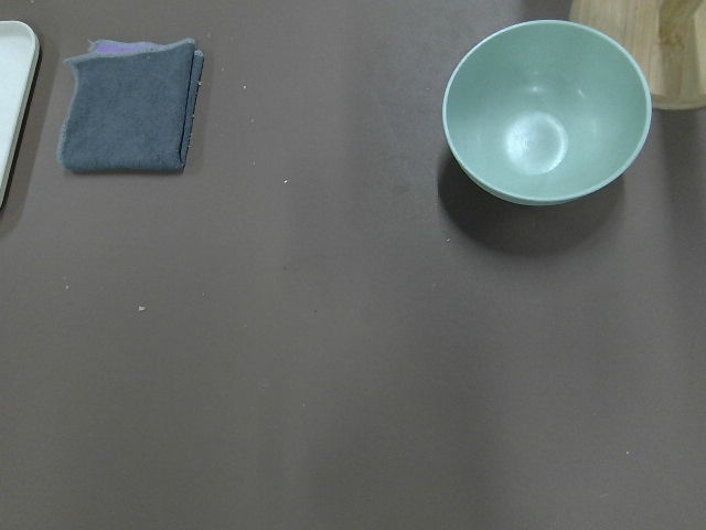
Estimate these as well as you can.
- How far from the camera would you say the spot at pixel (2, 230) is in inches?
- 18.8in
- How far from the camera would you say the spot at pixel (676, 286) is in inches?
- 14.0in
- From the viewpoint of this shot, is the spot at pixel (348, 277) under 7in away?
- no
- The spot at pixel (611, 368) to the spot at pixel (348, 277), how far in inches?
- 7.8in
- Looking at this photo, what's the depth of the spot at pixel (621, 500) in inches?
- 13.2in
- depth from camera for the spot at pixel (377, 244)
Measure in inches.
- 15.9in
